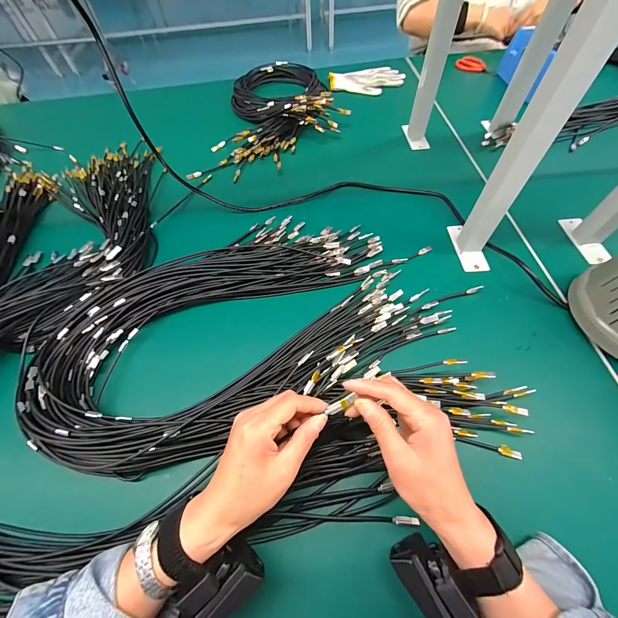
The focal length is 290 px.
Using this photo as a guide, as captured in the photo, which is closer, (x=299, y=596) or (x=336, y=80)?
(x=299, y=596)

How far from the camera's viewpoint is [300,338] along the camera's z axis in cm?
39.6

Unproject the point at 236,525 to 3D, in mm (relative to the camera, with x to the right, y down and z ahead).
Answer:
(-55, 165, 221)

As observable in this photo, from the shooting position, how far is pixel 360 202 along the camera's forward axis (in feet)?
1.786

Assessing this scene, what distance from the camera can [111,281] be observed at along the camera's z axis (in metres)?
0.448

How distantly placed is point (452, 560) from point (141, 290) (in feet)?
1.571

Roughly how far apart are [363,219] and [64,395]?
514 millimetres

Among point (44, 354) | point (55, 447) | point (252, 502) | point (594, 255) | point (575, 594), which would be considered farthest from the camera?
point (594, 255)

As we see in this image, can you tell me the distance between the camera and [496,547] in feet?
0.695

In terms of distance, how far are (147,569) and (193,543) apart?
39 millimetres

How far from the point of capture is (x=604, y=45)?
24.3 cm

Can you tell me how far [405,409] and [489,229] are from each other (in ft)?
1.074

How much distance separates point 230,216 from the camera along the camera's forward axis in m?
0.618

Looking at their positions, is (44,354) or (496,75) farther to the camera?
(496,75)

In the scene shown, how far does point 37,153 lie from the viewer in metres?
0.725

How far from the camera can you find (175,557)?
0.215 meters

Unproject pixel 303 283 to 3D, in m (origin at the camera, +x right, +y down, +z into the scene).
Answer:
(-0.009, -0.041, 0.464)

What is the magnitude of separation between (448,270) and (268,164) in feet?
1.436

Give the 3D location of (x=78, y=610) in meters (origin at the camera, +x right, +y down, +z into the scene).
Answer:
(-0.165, 0.216, 0.207)

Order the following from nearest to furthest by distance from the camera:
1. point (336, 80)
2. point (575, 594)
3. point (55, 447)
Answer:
point (575, 594)
point (55, 447)
point (336, 80)

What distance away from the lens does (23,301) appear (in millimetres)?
422

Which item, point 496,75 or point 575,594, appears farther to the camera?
point 496,75

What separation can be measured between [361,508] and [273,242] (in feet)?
1.309
